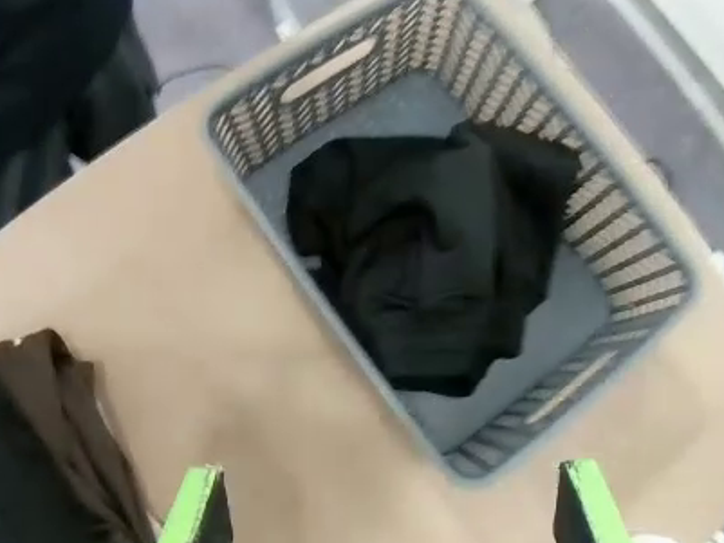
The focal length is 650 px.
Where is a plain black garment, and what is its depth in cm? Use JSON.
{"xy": [432, 262], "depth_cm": 36.5}
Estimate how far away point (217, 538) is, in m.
0.13
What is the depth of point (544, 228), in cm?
46.3
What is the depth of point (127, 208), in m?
0.52
